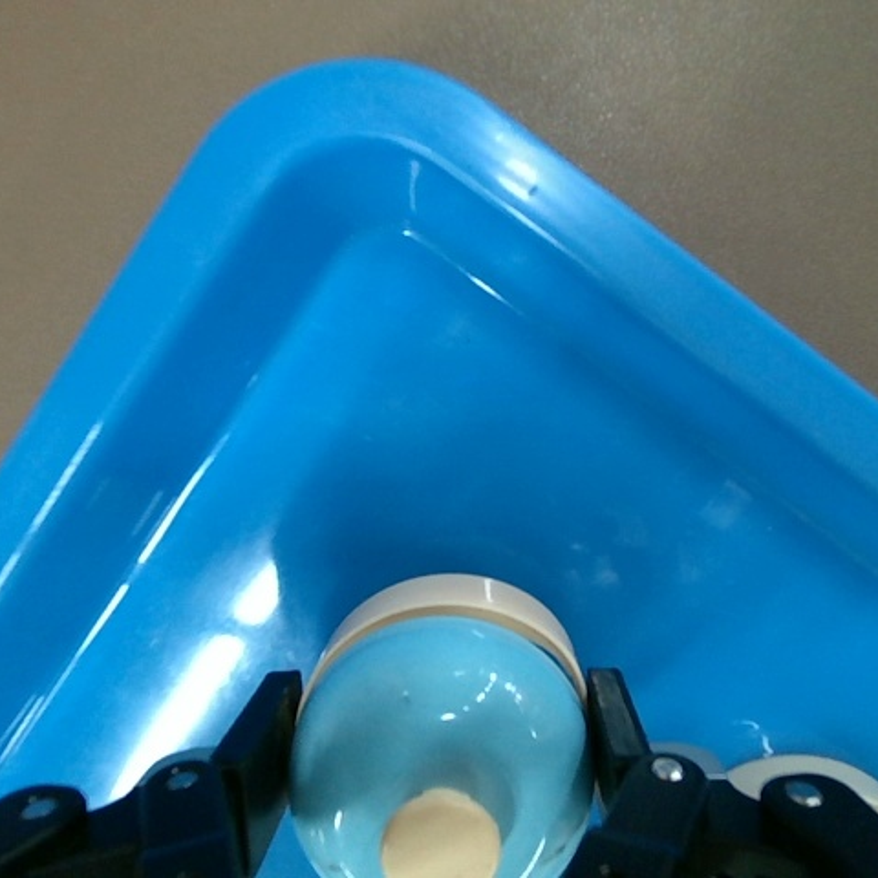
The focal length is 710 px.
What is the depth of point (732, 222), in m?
0.154
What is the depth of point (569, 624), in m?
0.166
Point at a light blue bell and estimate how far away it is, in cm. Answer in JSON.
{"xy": [443, 734], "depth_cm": 12.2}
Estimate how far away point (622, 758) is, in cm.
11.9
